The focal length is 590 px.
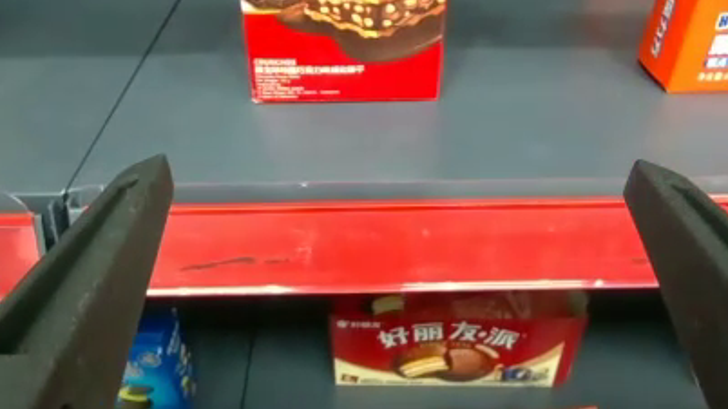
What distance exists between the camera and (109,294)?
3.57 inches

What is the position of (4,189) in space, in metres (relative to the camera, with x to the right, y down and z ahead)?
(-0.160, -0.007, 0.261)

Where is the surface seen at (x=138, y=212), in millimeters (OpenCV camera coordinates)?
(-40, 1, 105)

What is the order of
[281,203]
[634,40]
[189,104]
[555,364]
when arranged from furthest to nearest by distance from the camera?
[555,364] > [634,40] > [189,104] > [281,203]

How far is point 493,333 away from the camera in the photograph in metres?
0.637

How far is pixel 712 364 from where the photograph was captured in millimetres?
94

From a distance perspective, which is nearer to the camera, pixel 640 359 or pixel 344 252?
pixel 344 252

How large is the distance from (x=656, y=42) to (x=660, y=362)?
1.654 feet

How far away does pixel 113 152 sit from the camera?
28.3cm

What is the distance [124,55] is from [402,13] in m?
0.184

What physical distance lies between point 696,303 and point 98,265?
0.097m

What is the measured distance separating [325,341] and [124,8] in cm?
45.0

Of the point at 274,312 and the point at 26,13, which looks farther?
the point at 274,312

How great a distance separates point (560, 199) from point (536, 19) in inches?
8.04

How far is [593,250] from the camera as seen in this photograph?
0.271 meters

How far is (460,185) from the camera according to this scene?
26.5 cm

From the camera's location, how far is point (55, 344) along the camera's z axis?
0.075 meters

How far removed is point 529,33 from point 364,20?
148mm

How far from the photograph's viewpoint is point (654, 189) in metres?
0.115

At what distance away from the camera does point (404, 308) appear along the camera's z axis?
62.1 cm

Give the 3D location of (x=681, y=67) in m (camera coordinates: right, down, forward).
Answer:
(0.173, -0.074, 0.319)

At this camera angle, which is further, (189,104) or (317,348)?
(317,348)

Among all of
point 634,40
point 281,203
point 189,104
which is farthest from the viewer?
point 634,40
